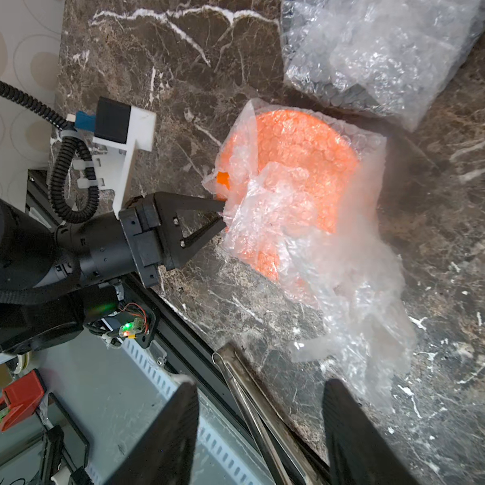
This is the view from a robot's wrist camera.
| end effector approach distance the bubble wrap at (372, 56) | 16.6 cm |
| the bubble wrap at (372, 56) side relative to gripper (left/right) | Right |
